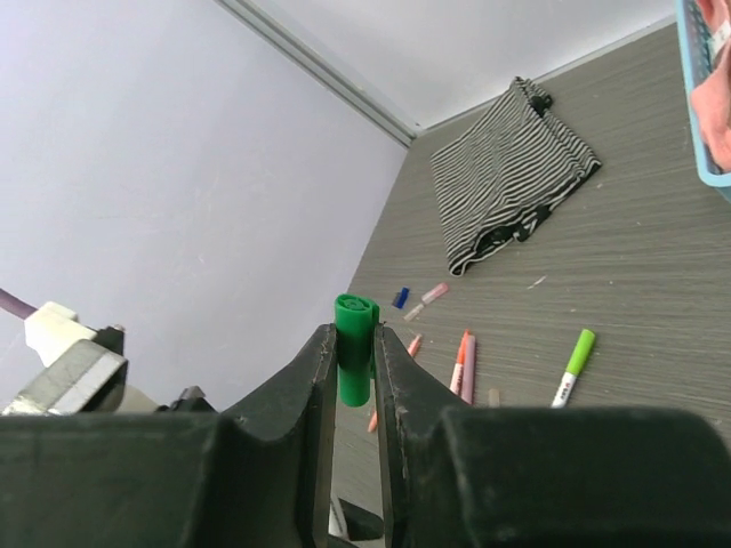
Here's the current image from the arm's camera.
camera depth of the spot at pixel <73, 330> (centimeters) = 20.5
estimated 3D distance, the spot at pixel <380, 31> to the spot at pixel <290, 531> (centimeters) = 80.8
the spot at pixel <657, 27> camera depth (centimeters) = 51.5
